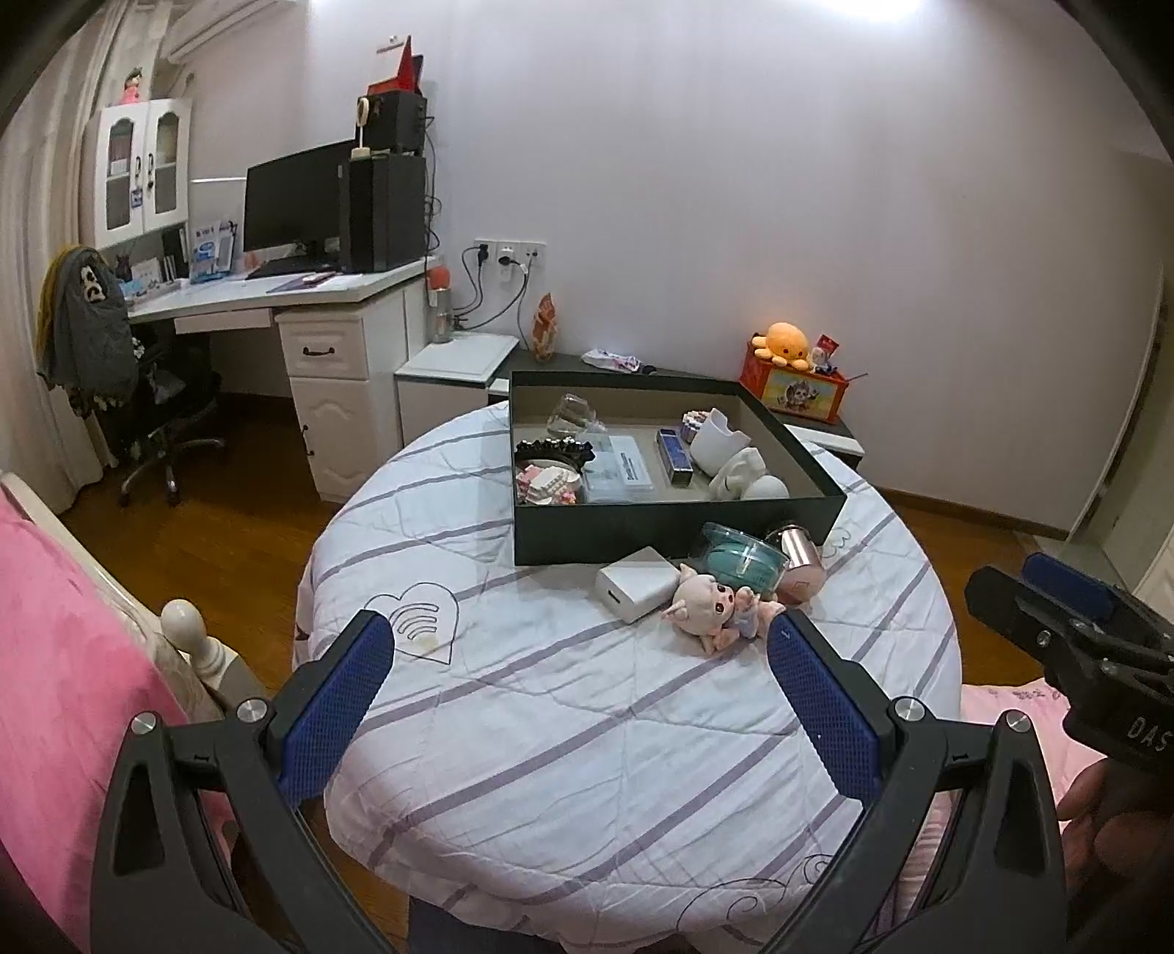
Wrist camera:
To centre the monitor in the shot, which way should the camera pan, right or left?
left
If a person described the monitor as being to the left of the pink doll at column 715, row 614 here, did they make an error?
no
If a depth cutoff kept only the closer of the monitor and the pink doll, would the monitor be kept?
no
